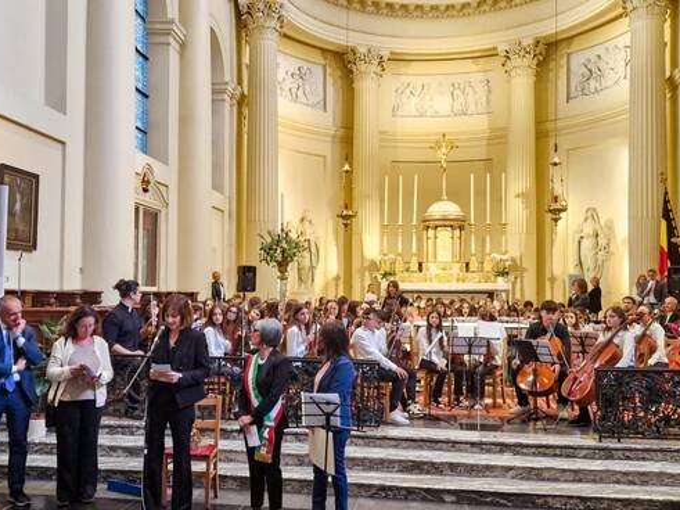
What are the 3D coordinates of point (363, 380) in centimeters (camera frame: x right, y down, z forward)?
(26, 136, 886)

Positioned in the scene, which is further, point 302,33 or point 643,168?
point 302,33

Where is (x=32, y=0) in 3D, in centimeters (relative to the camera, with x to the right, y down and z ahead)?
(-447, -369, 1177)

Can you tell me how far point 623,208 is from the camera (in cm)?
2304

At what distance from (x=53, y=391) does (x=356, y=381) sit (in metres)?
3.61

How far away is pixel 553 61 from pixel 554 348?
17.7 meters

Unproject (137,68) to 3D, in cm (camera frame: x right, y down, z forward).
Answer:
(-410, -378, 1646)

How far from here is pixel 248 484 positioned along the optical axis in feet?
25.2

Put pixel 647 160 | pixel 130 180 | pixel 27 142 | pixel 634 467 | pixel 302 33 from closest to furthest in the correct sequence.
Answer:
pixel 634 467, pixel 27 142, pixel 130 180, pixel 647 160, pixel 302 33

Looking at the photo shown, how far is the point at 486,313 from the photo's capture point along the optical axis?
1382 cm

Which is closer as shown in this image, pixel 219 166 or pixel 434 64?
pixel 219 166

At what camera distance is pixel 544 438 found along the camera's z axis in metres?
8.52

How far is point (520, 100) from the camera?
24848mm

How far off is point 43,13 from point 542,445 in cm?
941

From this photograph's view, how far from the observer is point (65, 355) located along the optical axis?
6.49 m

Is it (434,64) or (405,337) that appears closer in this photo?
(405,337)

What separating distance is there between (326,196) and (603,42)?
9.45 meters

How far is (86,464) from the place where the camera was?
6.74m

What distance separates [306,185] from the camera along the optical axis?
25.5m

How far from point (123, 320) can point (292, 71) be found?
17.8 metres

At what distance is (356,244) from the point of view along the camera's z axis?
25260mm

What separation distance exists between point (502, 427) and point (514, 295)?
607 inches

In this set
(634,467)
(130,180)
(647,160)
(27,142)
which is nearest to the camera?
(634,467)
